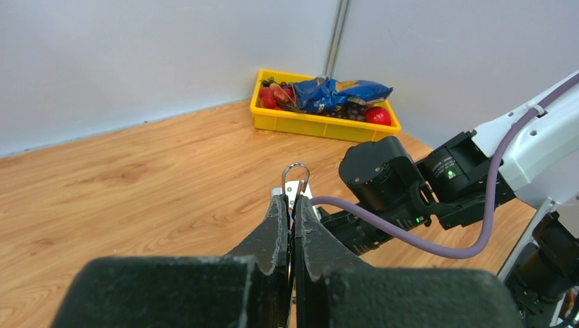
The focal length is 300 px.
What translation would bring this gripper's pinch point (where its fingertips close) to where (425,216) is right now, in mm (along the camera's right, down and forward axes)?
(138, 35, 159)

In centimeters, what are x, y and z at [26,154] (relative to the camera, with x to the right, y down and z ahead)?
(-50.9, -2.4, 55.2)

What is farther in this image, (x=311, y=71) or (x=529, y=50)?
(x=311, y=71)

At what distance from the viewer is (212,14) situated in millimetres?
682

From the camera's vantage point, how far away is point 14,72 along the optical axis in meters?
0.511

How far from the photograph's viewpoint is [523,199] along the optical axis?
2.413 ft

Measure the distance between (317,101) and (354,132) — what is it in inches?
4.71

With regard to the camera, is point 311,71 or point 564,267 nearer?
point 564,267

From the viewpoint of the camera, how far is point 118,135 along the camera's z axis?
636 millimetres

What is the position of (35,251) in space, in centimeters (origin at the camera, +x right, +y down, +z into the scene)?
(-36.4, 11.9, 41.0)

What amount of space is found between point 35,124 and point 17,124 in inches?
1.02

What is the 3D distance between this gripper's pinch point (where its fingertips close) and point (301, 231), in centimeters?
5.3

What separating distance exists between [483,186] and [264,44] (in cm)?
70.1

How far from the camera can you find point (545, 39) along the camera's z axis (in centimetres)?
60.4

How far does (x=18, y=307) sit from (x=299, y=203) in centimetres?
43.6

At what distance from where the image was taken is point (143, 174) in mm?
557

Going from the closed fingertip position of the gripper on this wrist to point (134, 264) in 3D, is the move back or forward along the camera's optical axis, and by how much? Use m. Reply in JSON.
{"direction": "back", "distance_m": 0.115}

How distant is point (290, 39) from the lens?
2.864 feet

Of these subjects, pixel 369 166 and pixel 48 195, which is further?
pixel 48 195

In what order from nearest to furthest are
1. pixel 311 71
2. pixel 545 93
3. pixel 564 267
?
1. pixel 545 93
2. pixel 564 267
3. pixel 311 71

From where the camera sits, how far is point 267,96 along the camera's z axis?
0.745 meters

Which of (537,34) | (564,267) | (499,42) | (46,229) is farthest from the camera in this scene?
(499,42)

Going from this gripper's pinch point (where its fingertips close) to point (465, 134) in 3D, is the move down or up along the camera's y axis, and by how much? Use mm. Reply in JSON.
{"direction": "up", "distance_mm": 53}

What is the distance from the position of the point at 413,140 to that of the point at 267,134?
40.6 cm

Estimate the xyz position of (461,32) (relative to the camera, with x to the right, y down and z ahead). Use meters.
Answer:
(0.406, -0.328, 0.711)

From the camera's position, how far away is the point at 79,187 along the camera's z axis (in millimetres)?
510

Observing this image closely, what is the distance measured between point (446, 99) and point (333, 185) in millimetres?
431
